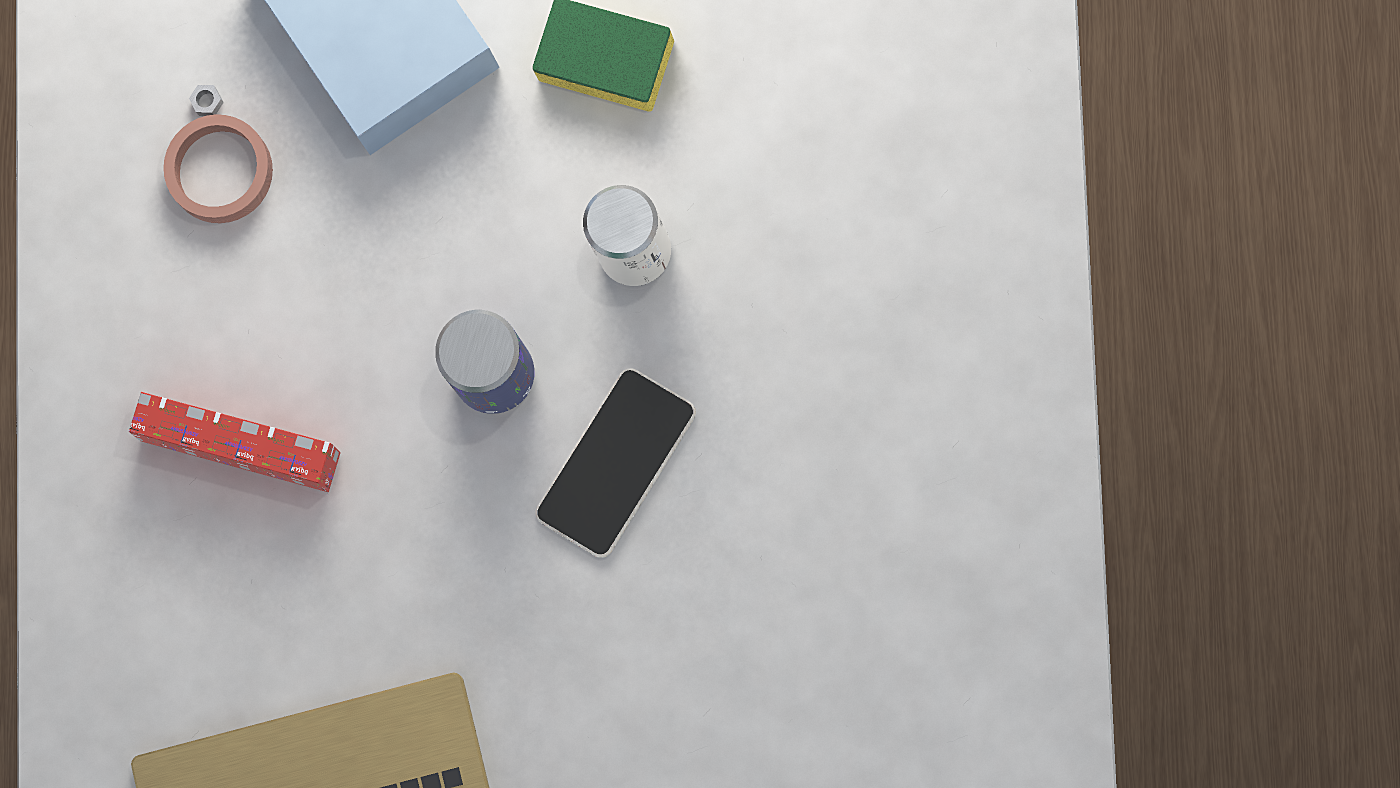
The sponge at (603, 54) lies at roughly 13 feet from the camera.
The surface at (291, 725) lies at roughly 13 feet from the camera.
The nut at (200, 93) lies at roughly 13 feet from the camera.
